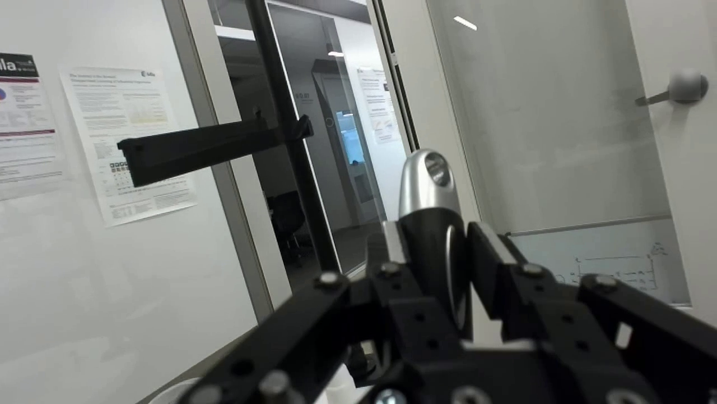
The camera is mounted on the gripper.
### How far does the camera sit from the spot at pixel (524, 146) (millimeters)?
1552

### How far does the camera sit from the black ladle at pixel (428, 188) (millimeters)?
168

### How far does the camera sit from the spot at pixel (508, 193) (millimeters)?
1626

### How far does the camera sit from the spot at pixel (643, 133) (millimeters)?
1362

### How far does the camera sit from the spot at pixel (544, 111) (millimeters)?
1485

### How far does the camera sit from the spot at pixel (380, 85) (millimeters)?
4257

